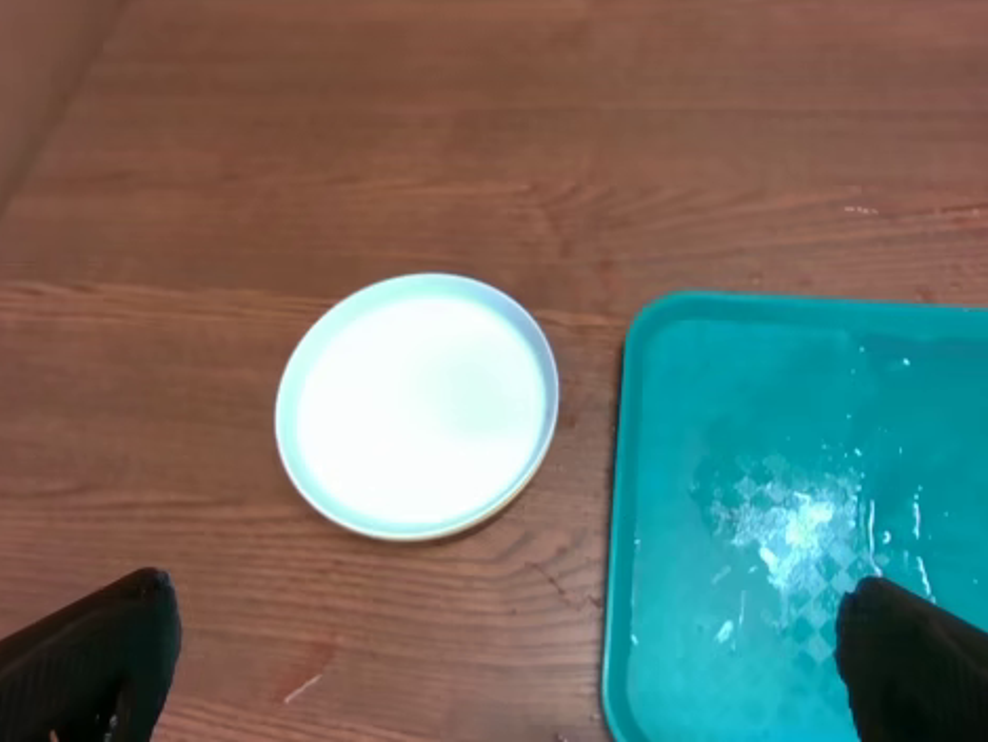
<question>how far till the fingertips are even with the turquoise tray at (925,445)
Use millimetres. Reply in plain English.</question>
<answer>The gripper's remaining advance to be level with the turquoise tray at (925,445) is 289 millimetres.</answer>
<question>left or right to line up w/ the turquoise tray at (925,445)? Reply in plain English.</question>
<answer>To bring the tool in line with the turquoise tray at (925,445), nudge it right.</answer>
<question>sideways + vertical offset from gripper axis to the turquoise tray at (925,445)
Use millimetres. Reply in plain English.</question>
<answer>Aligning the claw with the turquoise tray at (925,445) in gripper coordinates takes 259 millimetres right and 160 millimetres down.</answer>
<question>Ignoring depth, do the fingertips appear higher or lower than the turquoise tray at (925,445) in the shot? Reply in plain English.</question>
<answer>In the shot, the fingertips appear lower than the turquoise tray at (925,445).</answer>
